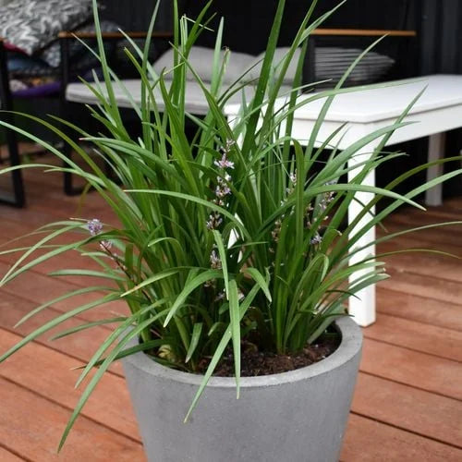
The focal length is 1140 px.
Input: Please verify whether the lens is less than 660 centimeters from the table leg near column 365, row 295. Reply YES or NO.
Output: YES
